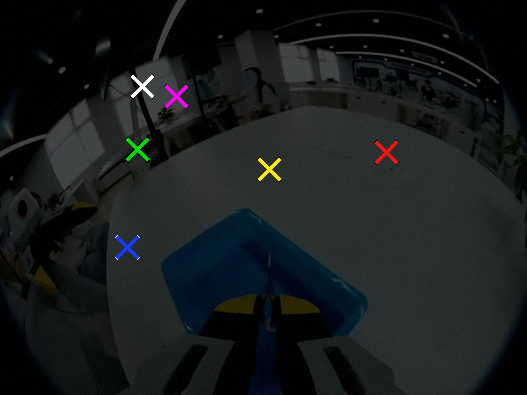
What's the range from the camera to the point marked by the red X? 14.4 inches.
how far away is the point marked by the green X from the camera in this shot 20.4 inches.
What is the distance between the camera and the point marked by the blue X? 10.4 inches.
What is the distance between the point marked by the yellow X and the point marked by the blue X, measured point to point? 13.8 inches.
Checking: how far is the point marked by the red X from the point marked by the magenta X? 171.4 inches.
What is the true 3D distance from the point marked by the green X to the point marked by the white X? 150.5 inches.
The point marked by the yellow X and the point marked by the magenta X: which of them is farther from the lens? The point marked by the magenta X.
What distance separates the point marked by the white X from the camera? 92.0 inches.
